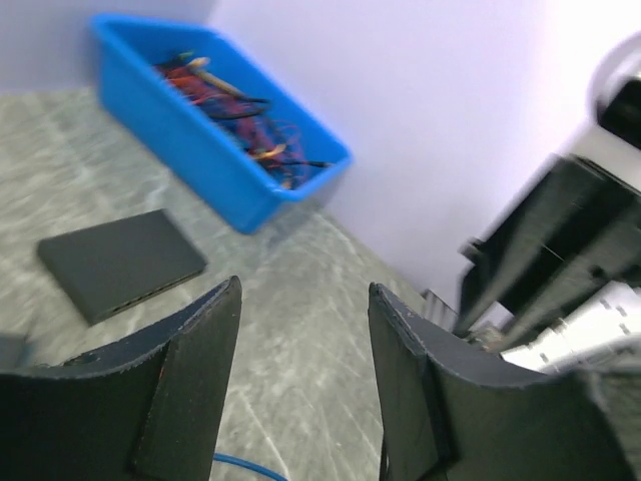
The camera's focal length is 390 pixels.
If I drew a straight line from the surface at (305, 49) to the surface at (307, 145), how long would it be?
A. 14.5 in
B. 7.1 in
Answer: B
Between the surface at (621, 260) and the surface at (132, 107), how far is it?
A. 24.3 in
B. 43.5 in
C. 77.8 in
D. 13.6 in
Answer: A
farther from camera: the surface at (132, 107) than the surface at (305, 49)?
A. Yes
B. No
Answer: B
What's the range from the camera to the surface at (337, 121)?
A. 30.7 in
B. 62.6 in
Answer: A
